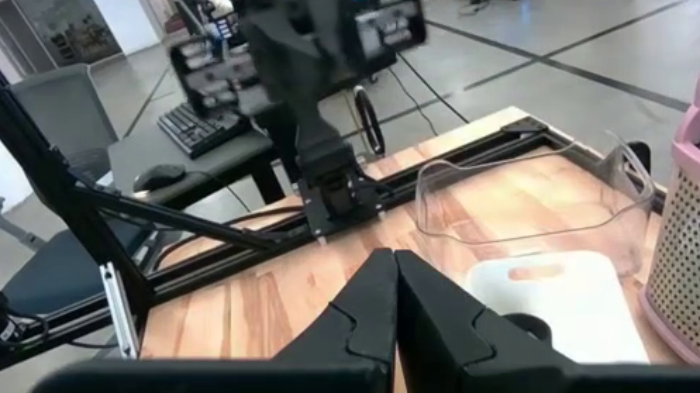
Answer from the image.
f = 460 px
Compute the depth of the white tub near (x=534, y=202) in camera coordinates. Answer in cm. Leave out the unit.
67.9
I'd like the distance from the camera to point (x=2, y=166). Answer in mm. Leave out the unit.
4096
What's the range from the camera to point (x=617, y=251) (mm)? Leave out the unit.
508
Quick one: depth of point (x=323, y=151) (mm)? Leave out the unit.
698
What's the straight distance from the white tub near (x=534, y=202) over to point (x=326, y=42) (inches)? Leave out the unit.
19.8
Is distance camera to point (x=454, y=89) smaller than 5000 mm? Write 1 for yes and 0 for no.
1
